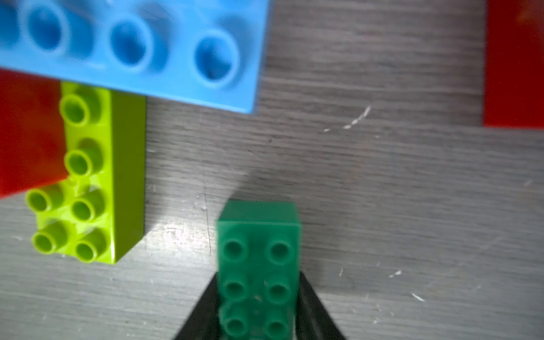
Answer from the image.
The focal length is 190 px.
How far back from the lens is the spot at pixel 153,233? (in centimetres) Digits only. 9.6
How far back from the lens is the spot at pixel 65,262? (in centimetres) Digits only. 10.5
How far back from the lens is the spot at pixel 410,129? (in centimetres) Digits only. 7.6
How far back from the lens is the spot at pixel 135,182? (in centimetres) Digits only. 8.2
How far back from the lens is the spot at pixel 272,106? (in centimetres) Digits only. 7.8
